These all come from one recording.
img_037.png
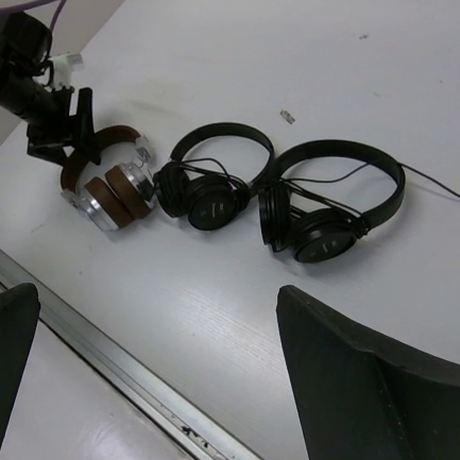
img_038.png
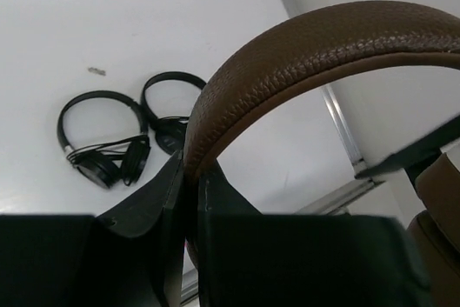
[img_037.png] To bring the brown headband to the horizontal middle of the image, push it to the right.
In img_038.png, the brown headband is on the right.
